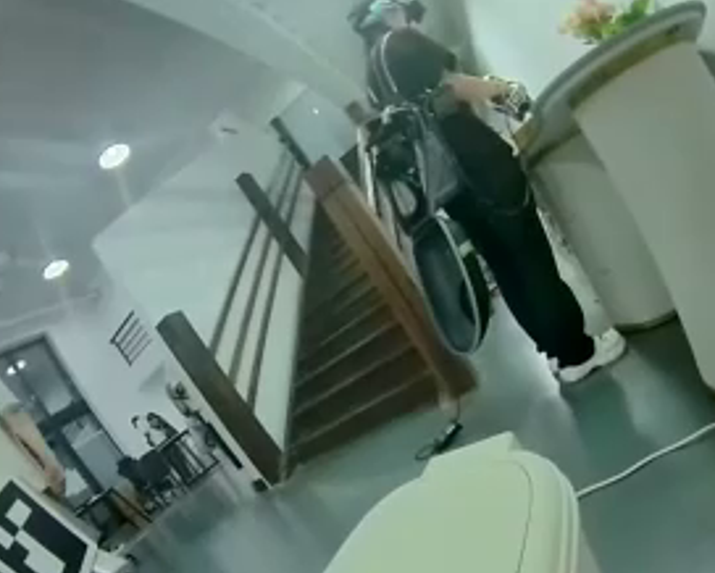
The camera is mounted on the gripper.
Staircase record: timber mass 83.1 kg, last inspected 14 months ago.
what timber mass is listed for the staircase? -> The staircase's listed timber mass is 83.1 kg.
What is the true 3D distance from the point located at x=477, y=542 to the surface at x=503, y=456 in metres? Number only. -> 0.11
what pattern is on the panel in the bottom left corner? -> Blocky black-and-white marker pattern
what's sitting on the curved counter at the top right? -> Flowers with green leaves
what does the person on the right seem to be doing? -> They're standing at the curved counter with a hand near its edge.
